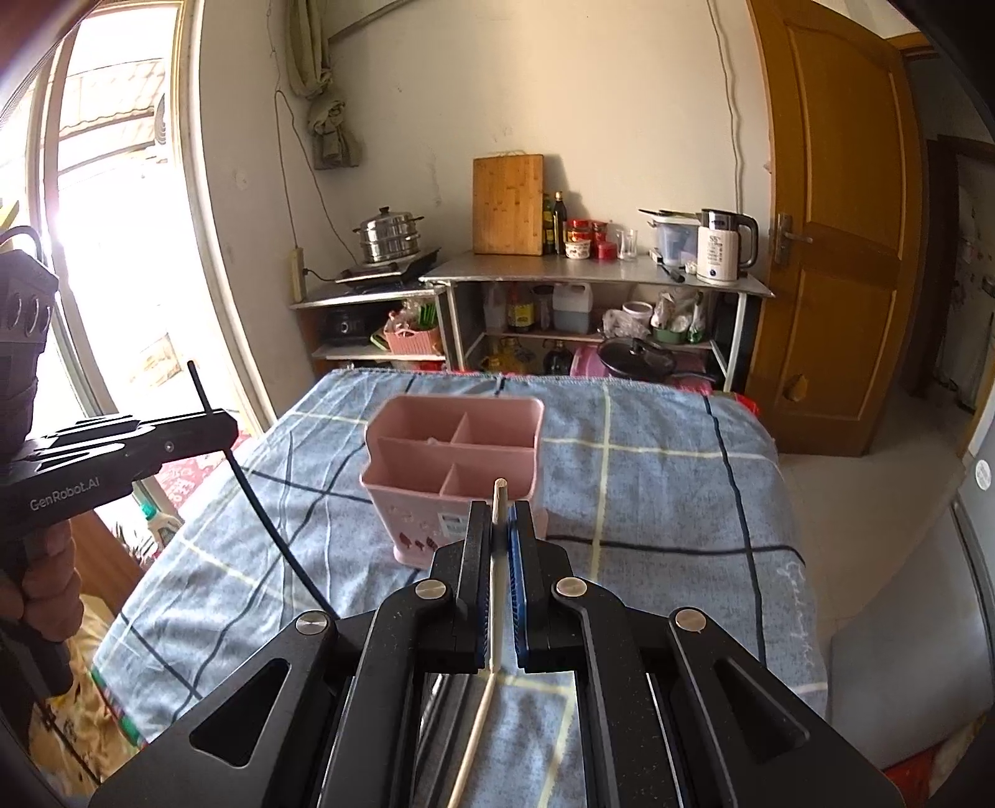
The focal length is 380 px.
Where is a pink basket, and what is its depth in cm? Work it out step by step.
Pixel: (440, 452)
Edge pixels: (362, 483), (536, 479)
Size in the image = √((536 - 362)² + (483 - 479)²) = 174 px
Physical size ≈ 15.2 cm
Depth = focal length × physical size / size in the image = 380 × 15.2 / 174 = 33.2 cm
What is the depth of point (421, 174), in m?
1.486
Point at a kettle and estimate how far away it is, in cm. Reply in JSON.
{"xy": [720, 262], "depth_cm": 97.2}
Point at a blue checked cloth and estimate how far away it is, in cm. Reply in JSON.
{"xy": [665, 483], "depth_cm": 41.0}
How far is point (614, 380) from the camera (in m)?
0.594
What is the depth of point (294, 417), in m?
0.619
